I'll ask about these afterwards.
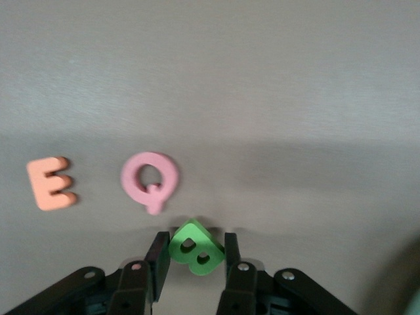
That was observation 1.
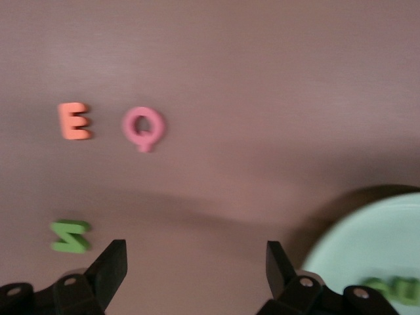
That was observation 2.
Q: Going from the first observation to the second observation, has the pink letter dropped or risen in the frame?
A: risen
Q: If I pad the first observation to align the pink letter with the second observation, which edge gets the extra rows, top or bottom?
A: bottom
